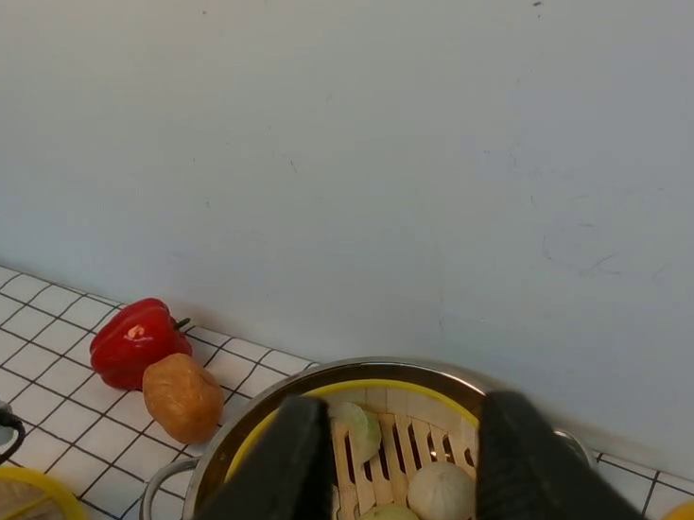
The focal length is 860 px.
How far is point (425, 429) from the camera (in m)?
0.695
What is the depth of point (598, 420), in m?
0.732
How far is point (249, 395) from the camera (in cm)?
83.0
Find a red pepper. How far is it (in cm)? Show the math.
Position in the image: (142, 338)
Edges: (98, 372), (173, 320)
Apparent span = √((173 - 98)² + (372 - 320)²) = 91 px
Physical span ≈ 8.5 cm
Distance from the camera = focal length · physical span / apparent span = 860 · 8.5 / 91 = 80.3 cm
